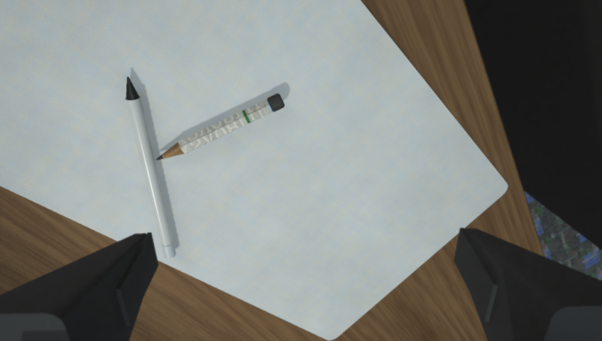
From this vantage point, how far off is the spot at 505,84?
102.9 centimetres
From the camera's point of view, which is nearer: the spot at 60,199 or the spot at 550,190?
The spot at 60,199
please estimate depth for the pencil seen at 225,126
25.6 centimetres
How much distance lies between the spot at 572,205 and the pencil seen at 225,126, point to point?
116.1 centimetres
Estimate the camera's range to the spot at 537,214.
155.0 centimetres
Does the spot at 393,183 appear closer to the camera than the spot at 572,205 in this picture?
Yes
